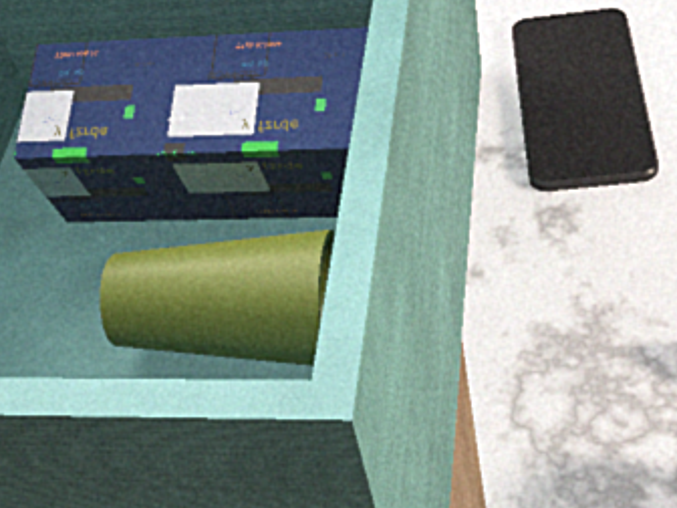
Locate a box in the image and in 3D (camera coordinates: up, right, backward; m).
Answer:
[192, 125], at (0.065, -0.075, -0.643)

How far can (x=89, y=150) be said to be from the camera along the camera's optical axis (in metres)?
0.649

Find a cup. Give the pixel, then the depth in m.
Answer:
[222, 297], 0.589 m

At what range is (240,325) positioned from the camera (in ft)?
1.931

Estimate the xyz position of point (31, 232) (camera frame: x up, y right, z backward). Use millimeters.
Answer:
(12, -176, -720)

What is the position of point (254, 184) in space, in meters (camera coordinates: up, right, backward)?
(0.036, -0.044, -0.662)

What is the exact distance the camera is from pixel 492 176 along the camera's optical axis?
27.41 inches

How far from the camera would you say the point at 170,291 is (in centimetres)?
59.7

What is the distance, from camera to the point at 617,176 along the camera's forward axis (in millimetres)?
672

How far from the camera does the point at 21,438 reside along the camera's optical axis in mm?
366

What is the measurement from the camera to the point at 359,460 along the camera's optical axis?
1.158 ft

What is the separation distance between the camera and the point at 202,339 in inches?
23.59
